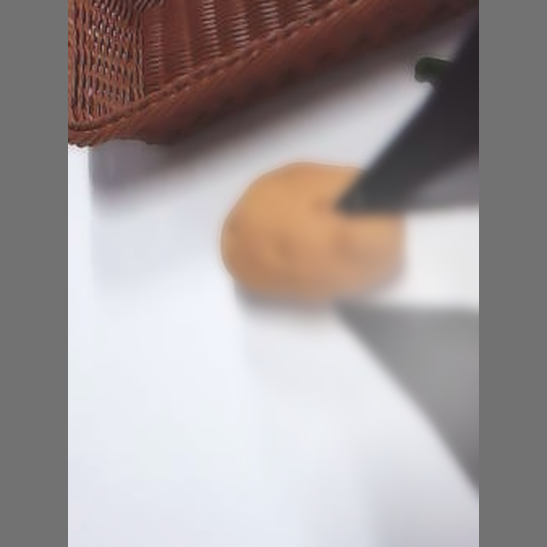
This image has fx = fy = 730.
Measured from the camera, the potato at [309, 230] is 32.2cm away.
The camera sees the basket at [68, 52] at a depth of 42.8cm.
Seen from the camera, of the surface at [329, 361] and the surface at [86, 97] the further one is the surface at [86, 97].
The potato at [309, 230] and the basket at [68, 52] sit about 20.7cm from each other.
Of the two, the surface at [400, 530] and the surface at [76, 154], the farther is the surface at [76, 154].
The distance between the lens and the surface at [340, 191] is 32.7cm.
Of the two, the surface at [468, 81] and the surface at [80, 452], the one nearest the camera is the surface at [468, 81].
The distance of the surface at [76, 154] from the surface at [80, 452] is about 21.8cm.
